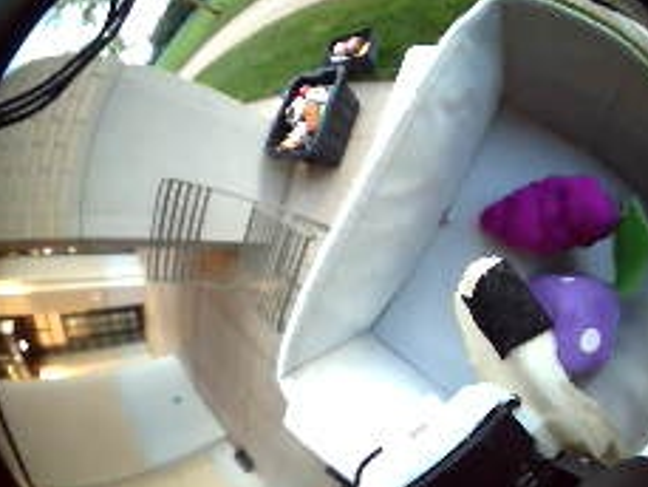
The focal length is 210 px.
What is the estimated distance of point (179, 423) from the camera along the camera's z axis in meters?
2.059

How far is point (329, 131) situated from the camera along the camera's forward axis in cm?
107.8

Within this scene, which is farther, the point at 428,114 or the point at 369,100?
the point at 369,100

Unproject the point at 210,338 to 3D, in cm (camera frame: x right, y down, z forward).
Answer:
(-133.3, 106.3, 220.4)

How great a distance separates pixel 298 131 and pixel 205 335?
96.62 inches

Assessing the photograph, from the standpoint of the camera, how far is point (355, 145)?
1210 mm

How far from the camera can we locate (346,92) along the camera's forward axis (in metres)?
1.055

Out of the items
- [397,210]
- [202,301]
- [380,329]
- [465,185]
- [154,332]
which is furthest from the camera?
[154,332]

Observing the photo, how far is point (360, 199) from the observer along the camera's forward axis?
0.111 m

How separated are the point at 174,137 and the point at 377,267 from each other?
1178 millimetres

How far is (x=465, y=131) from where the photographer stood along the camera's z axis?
0.138 metres

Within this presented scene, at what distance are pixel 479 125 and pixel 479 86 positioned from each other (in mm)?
46

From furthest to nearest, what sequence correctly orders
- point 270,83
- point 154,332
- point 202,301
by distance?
point 154,332
point 202,301
point 270,83

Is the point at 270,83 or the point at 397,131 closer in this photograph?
the point at 397,131

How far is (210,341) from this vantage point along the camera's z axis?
2203mm

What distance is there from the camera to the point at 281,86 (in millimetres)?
1664

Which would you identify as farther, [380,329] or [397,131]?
[380,329]

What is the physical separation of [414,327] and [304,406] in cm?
14.9

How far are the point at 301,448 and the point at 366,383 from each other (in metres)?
1.965

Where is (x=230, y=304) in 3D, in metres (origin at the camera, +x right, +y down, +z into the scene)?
(-0.889, 0.557, 1.909)

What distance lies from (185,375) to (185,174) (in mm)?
3732

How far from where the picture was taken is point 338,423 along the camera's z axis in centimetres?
12.2

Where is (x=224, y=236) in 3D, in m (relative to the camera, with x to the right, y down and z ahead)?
(-0.594, -0.049, 1.244)
